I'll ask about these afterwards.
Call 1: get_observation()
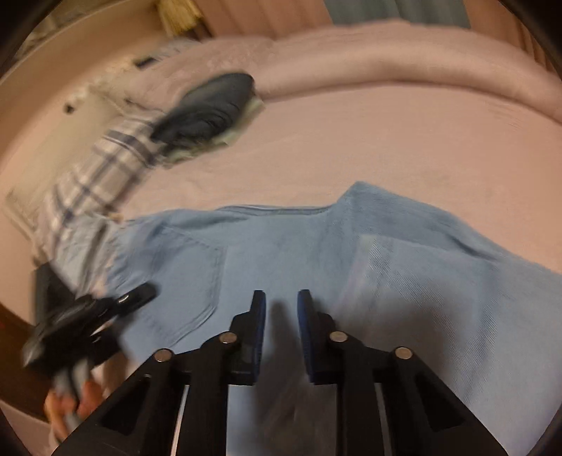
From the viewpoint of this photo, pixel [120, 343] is 6.3 in away.
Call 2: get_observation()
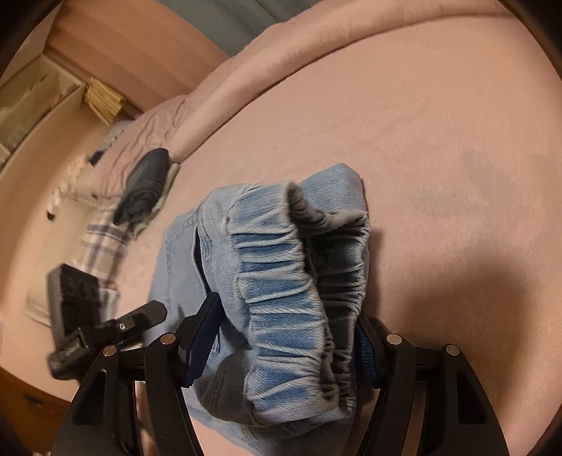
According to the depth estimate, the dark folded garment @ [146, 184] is 18.7 in from the camera.
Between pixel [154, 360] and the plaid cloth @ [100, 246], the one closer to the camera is pixel [154, 360].
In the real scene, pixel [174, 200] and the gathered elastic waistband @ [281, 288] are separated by 17.3 in, point to point.
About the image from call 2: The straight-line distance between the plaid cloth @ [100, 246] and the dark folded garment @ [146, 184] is 12.9 in.
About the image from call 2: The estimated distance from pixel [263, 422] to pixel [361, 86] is 11.8 in.
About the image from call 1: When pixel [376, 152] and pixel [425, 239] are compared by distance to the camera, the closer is pixel [425, 239].
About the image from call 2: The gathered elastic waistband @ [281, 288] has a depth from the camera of 3.1 in.
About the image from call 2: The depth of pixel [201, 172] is 15.4 in.
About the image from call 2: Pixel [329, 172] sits 5.2 in from the camera.
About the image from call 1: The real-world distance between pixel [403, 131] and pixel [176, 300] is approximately 12.0 in.
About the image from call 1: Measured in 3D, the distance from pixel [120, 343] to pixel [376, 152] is 13.2 in.
